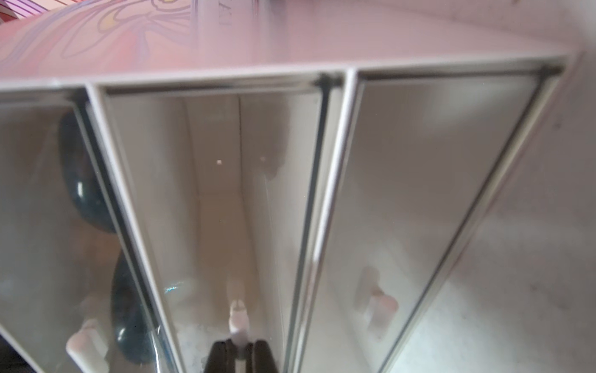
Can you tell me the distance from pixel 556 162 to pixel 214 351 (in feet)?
0.32

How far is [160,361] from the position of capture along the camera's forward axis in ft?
0.33

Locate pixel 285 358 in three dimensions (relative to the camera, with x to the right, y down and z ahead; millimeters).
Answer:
(-6, 67, 118)

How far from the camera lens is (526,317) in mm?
87

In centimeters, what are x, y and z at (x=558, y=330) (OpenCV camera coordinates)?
(6.1, 3.2, 8.0)

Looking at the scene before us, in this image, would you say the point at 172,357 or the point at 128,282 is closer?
the point at 128,282

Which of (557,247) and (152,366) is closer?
(557,247)

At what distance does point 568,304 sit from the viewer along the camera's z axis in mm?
77

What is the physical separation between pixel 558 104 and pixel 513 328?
55 mm

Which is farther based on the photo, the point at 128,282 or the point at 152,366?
the point at 152,366

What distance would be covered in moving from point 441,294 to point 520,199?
0.146 feet

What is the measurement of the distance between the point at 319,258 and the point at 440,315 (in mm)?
60

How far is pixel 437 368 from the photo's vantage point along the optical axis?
0.392 feet

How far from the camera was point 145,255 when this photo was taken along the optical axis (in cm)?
6.9

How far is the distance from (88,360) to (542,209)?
5.06 inches

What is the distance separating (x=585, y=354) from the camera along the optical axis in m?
0.07

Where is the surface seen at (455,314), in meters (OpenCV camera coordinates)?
(0.053, 0.041, 0.109)

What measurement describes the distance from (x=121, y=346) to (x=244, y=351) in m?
0.04

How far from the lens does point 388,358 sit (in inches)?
5.53

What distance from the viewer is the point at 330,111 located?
63 millimetres

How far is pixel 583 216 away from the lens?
7.4 cm
